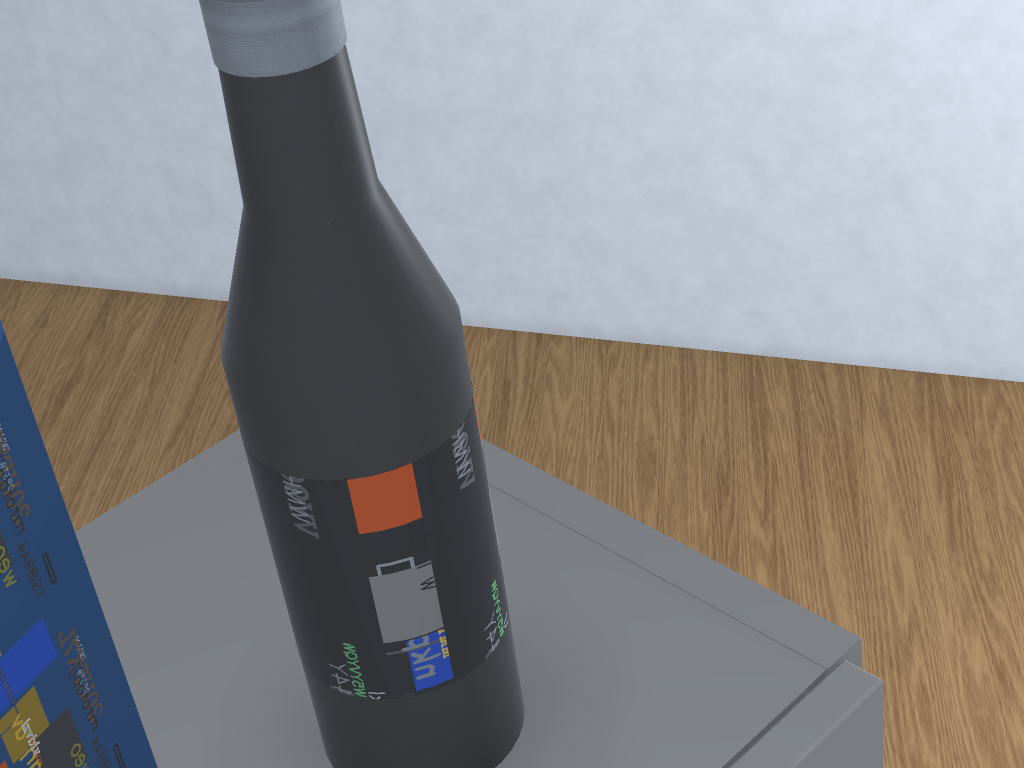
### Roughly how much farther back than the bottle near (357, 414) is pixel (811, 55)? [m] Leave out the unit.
2.55

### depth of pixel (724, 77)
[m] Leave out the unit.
3.03

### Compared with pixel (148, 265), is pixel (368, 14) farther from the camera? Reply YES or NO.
NO.

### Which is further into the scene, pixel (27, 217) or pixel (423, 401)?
pixel (27, 217)

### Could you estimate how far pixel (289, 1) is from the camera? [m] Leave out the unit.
0.35

